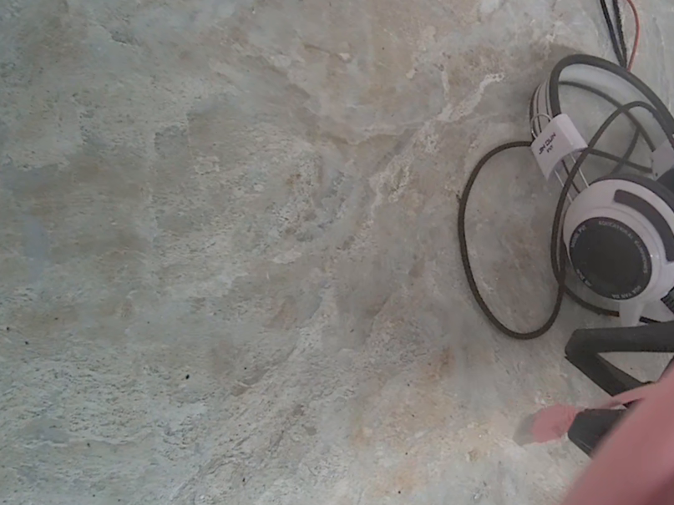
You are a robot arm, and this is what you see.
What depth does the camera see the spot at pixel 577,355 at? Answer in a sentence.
From the lens, the spot at pixel 577,355 is about 27.4 cm away.
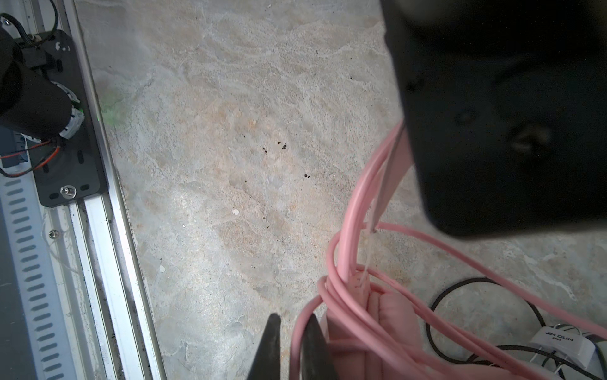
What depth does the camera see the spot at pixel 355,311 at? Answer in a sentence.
From the lens, the spot at pixel 355,311 is about 8.0 cm away.
